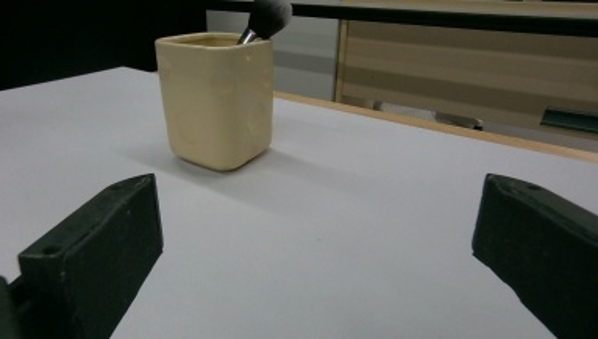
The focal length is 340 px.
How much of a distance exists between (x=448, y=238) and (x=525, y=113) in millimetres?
1289

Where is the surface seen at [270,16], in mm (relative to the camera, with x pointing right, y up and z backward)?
(-24, 130, -285)

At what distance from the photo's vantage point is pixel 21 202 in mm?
254

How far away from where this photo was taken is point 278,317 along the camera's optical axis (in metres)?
0.177

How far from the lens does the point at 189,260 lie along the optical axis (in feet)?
0.686

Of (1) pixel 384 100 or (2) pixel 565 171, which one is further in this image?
(1) pixel 384 100

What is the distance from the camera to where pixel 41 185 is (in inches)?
10.91

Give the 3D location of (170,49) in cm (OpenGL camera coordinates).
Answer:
(-10.1, 9.5, -26.3)

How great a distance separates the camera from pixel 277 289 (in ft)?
0.631

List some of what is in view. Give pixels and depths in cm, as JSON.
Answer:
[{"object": "cup", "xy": [216, 99], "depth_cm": 26.6}]

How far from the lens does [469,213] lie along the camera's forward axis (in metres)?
0.267

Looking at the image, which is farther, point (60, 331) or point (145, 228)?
point (145, 228)

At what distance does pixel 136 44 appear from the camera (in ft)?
3.793

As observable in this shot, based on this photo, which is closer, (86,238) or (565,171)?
(86,238)

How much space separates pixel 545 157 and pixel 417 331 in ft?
0.942

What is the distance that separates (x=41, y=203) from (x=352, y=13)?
1.067 m

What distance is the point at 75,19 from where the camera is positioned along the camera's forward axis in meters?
0.947

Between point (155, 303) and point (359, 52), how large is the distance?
56.98 inches
